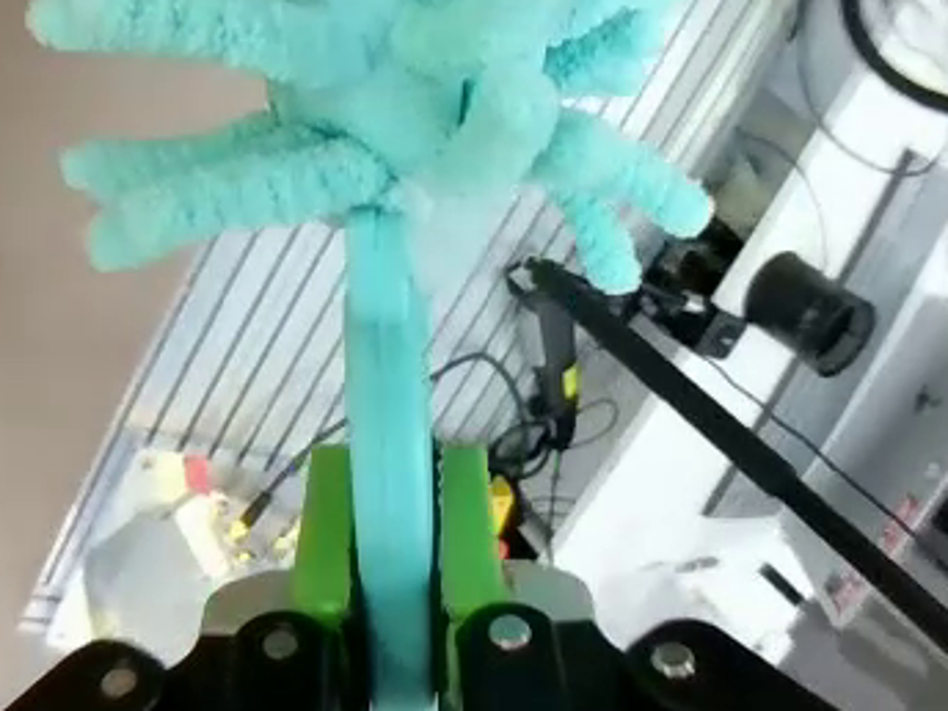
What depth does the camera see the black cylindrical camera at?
around 0.839 metres
